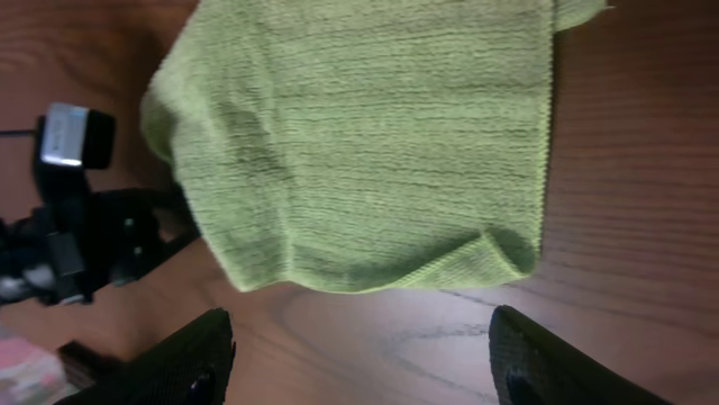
how much farther is the point at (x=201, y=38) compared to the point at (x=562, y=377)
Give it in cm.
16.9
Relative to the camera, is the point at (x=516, y=106) nearer than the point at (x=294, y=172)? (Y/N)
Y
How far is the point at (x=214, y=38) from me, looking through this camera in cm?
22.9
Has the point at (x=185, y=125) got more than 50cm of space between it and the camera? (Y/N)
N
distance from camera to the point at (x=547, y=369) in cm?
6.7
